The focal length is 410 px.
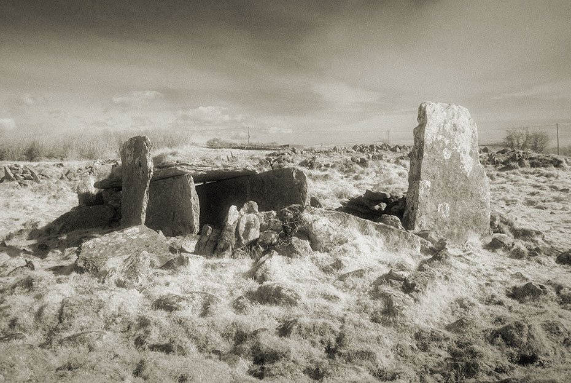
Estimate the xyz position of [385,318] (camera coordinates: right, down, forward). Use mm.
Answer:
(906, 1147, 3680)

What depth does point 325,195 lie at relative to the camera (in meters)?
9.21

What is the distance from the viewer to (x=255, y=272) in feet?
15.1

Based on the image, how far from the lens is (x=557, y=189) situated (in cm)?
969

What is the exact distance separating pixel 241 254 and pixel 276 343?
2038mm

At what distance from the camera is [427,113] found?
6.21 meters

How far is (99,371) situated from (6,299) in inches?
77.8

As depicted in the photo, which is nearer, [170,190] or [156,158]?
[170,190]

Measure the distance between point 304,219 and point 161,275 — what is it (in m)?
1.99

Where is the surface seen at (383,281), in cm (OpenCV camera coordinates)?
(104, 96, 435)

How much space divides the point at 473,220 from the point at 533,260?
48.6 inches

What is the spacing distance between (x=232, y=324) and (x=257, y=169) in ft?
15.5

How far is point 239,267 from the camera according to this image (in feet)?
16.0

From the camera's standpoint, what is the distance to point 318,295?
4.15 metres

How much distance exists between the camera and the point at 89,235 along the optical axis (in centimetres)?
670

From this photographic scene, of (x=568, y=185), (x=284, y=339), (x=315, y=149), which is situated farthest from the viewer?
(x=315, y=149)

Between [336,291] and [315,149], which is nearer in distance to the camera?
[336,291]

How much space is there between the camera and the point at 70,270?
4.98m

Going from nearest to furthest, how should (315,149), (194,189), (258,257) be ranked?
(258,257), (194,189), (315,149)

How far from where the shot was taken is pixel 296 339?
3377 millimetres

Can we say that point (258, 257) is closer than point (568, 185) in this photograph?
Yes

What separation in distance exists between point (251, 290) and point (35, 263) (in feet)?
10.6

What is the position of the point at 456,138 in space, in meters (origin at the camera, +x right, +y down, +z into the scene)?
(2.67, -0.84, 6.38)
